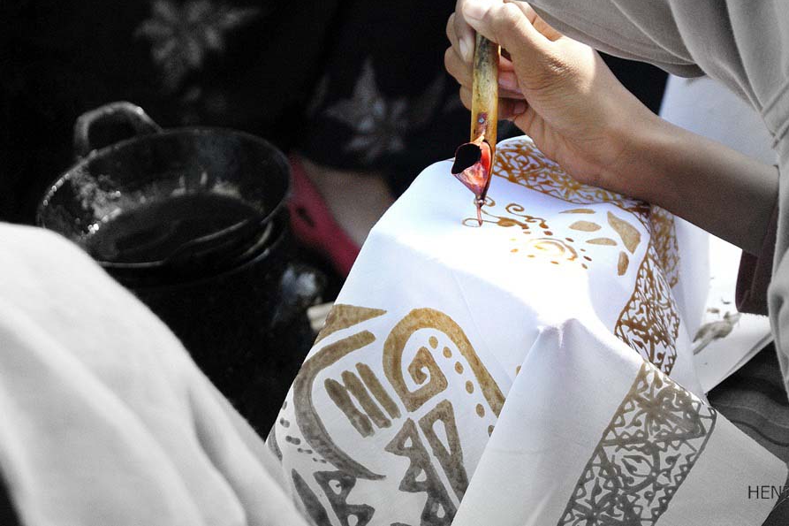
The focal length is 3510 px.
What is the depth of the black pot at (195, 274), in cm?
239.1
